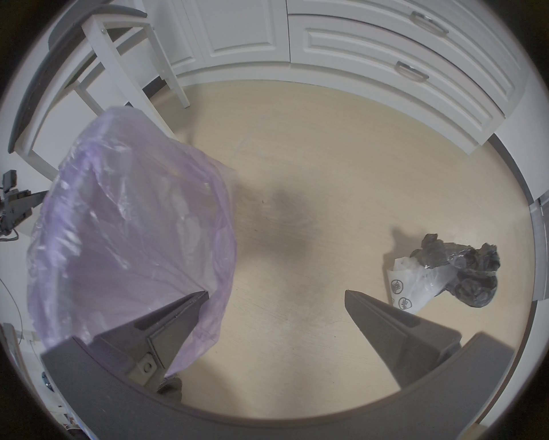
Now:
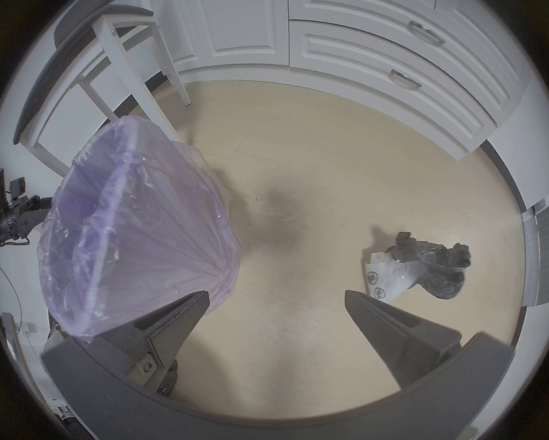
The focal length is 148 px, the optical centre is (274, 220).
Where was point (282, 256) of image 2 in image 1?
[295, 266]
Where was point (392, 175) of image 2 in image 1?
[408, 171]
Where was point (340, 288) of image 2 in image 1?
hidden
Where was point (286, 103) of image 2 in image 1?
[290, 100]
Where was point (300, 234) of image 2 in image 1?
[313, 240]
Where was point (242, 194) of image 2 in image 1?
[246, 197]
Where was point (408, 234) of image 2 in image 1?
[435, 236]
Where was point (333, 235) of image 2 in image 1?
[350, 240]
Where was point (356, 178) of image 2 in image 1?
[371, 175]
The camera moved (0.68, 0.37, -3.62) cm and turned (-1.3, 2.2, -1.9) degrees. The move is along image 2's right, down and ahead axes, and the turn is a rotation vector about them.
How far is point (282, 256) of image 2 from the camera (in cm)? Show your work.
Same point in image 1: (295, 266)
Lens distortion: small
Without the rotation = (295, 266) rotated by (1.3, -2.2, 1.9) degrees = (288, 263)
Shift in y = 263 − 256 = 7 px, too small to triangulate
Estimated depth ≈ 28.4 cm
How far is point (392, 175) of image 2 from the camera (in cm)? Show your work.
Same point in image 1: (408, 171)
Lens distortion: too large to triangulate
Estimated depth ≈ 32.7 cm
